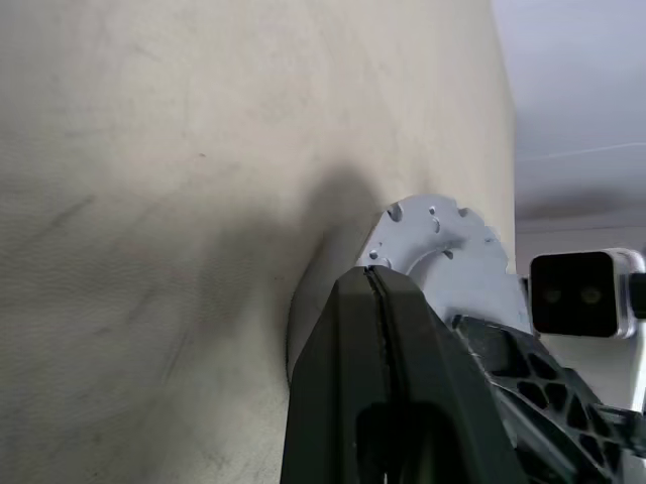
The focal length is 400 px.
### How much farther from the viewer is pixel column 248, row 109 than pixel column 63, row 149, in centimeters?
4.4cm.

